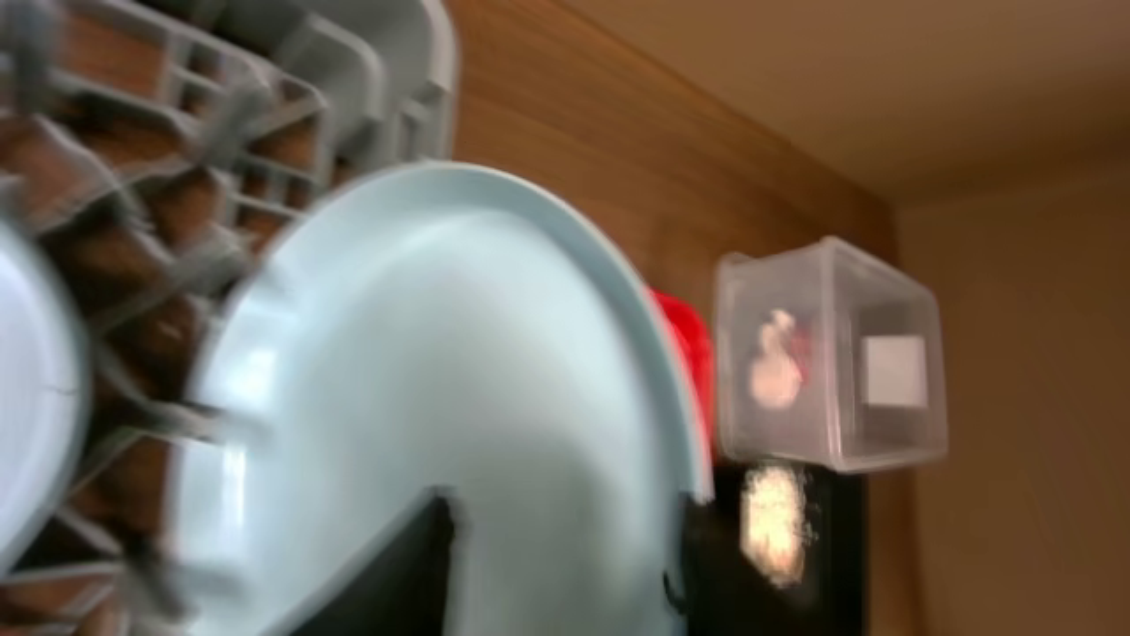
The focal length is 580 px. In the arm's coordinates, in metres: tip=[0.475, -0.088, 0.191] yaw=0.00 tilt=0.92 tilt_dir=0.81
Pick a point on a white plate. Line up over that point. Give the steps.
White plate: pixel (433, 271)
Going straight down, the gripper lands at: (274, 458)
Error right in the image ≈ 0.027 m
Error up in the image ≈ 0.065 m
Image right, in the arm's axes = (cos(yaw), sin(yaw)) = (cos(0.00), sin(0.00)) = (1.000, 0.000)
Image up, in the arm's axes = (-sin(yaw), cos(yaw)) = (0.000, 1.000)
Move = error right × image right + error up × image up = 0.027 × (1.000, 0.000) + 0.065 × (0.000, 1.000) = (0.027, 0.065) m
New position = tip + move = (0.475, -0.088) + (0.027, 0.065) = (0.502, -0.023) m
Distance to move = √(0.027² + 0.065²) = 0.070 m
Already lined up (within 0.02 m)? 0.070 ≥ 0.02, so no
